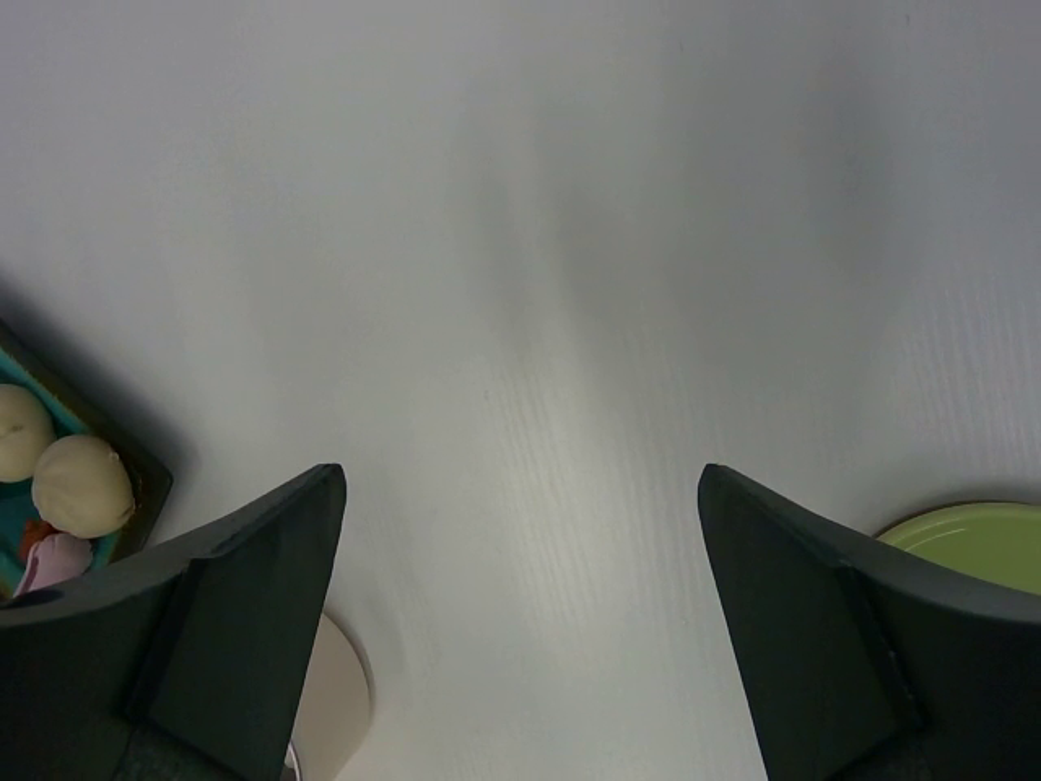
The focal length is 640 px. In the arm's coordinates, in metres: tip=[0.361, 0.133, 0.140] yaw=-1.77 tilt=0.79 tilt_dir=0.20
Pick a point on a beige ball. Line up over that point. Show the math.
Beige ball: pixel (82, 484)
Spot straight below the gripper: (633, 398)
Error right in the image ≈ -0.286 m
Error up in the image ≈ -0.055 m
Image right, in the arm's axes = (cos(yaw), sin(yaw)) = (cos(-1.77), sin(-1.77)) = (-0.198, -0.980)
Image up, in the arm's axes = (-sin(yaw), cos(yaw)) = (0.980, -0.198)
Move = error right × image right + error up × image up = -0.286 × (-0.198, -0.980) + (-0.055) × (0.980, -0.198) = (0.003, 0.291) m
New position = tip + move = (0.361, 0.133) + (0.003, 0.291) = (0.364, 0.424) m
Distance to move = √(0.003² + 0.291²) = 0.291 m
Lined up already (within 0.02 m)? 0.291 ≥ 0.02, so no
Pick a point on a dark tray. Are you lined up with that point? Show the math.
Dark tray: pixel (74, 414)
Spot straight below the gripper: (633, 398)
Error right in the image ≈ -0.311 m
Error up in the image ≈ -0.021 m
Image right, in the arm's axes = (cos(yaw), sin(yaw)) = (cos(-1.77), sin(-1.77)) = (-0.198, -0.980)
Image up, in the arm's axes = (-sin(yaw), cos(yaw)) = (0.980, -0.198)
Move = error right × image right + error up × image up = -0.311 × (-0.198, -0.980) + (-0.021) × (0.980, -0.198) = (0.041, 0.309) m
New position = tip + move = (0.361, 0.133) + (0.041, 0.309) = (0.402, 0.442) m
Distance to move = √(0.041² + 0.309²) = 0.312 m
Lined up (within 0.02 m)? 0.312 ≥ 0.02, so no
